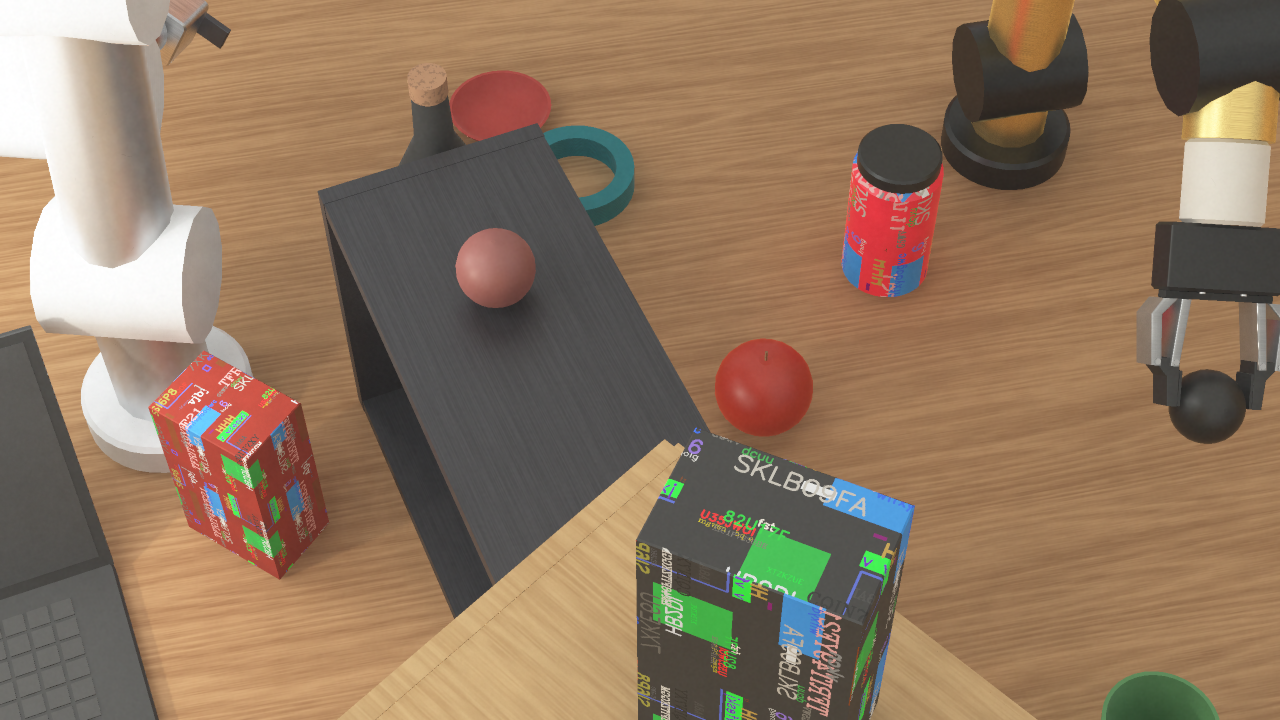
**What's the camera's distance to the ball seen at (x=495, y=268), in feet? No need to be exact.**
4ft

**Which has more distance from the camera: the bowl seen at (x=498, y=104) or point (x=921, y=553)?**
the bowl seen at (x=498, y=104)

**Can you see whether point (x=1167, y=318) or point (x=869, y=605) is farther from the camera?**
point (x=1167, y=318)

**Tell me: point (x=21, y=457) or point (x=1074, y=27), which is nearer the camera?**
point (x=21, y=457)

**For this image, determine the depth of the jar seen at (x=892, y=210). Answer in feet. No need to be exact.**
5ft

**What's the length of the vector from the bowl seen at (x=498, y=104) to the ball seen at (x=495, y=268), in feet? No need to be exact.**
2ft

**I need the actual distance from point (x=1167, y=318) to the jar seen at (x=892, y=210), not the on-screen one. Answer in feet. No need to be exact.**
1ft

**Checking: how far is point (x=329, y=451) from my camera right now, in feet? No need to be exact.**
5ft

